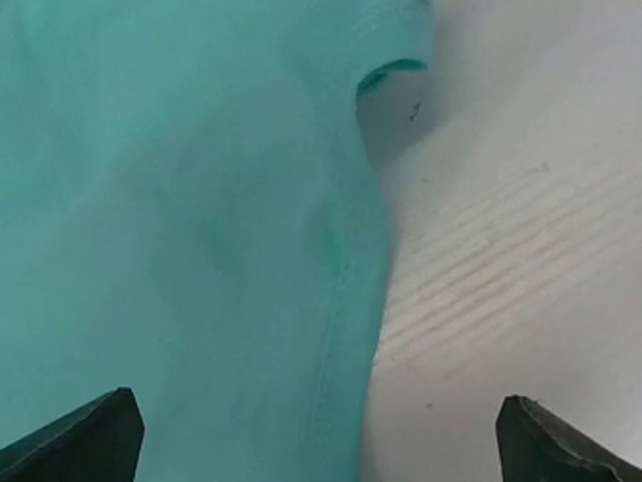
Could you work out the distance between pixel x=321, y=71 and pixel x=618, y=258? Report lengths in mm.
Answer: Approximately 93 mm.
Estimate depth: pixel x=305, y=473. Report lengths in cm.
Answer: Approximately 20.5 cm.
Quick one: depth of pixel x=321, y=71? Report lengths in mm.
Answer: Approximately 195 mm.
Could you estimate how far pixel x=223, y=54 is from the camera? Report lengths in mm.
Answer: Approximately 202 mm.
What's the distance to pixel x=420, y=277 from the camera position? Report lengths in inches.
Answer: Approximately 8.3 in.
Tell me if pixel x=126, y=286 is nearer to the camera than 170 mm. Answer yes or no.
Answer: No.
